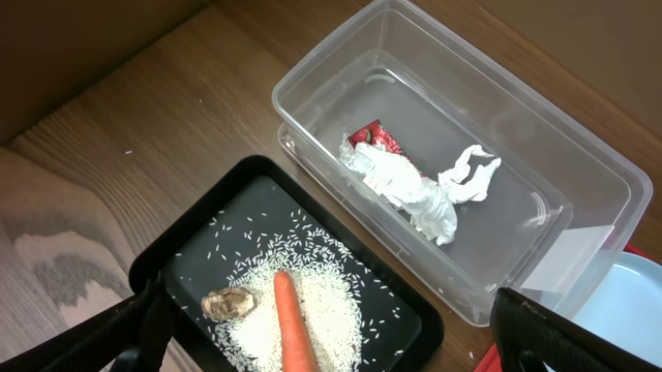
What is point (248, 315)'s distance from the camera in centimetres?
35.0

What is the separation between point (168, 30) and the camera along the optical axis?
463mm

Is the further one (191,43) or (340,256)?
(191,43)

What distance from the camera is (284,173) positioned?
37.3 cm

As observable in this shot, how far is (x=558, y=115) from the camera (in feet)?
1.04

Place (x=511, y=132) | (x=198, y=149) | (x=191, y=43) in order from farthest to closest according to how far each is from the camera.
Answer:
1. (x=191, y=43)
2. (x=198, y=149)
3. (x=511, y=132)

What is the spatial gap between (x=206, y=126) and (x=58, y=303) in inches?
9.90

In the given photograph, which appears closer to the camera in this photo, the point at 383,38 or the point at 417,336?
the point at 417,336

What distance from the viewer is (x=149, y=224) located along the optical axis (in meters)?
0.38

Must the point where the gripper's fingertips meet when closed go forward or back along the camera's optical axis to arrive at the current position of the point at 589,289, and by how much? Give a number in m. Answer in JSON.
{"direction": "forward", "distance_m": 0.173}

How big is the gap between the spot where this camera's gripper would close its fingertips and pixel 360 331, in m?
0.28

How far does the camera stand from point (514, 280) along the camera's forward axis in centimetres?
36.3

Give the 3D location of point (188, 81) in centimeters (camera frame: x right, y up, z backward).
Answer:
(-18.8, 13.9, -43.9)

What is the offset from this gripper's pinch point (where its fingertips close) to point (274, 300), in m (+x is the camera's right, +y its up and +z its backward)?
(-0.059, -0.086, -0.260)

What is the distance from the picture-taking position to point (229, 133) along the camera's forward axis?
0.42 meters

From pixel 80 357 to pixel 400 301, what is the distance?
33.3 centimetres

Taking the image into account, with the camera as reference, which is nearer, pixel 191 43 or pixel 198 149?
pixel 198 149

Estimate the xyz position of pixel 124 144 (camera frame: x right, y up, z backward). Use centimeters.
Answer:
(-25.6, 5.3, -41.1)

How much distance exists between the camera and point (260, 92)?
43.6 centimetres

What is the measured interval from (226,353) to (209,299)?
0.223 ft

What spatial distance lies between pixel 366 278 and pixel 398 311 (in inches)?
1.88

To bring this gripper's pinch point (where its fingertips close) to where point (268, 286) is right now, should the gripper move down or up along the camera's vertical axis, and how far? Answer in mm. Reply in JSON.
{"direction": "down", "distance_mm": 73}

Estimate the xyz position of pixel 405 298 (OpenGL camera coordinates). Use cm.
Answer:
(7.9, -11.9, -35.8)

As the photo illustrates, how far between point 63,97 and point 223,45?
0.21m

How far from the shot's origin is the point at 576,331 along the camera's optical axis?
6.7 cm

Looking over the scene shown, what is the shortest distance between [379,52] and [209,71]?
22.5cm

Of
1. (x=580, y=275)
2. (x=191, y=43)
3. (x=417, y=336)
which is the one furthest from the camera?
(x=191, y=43)
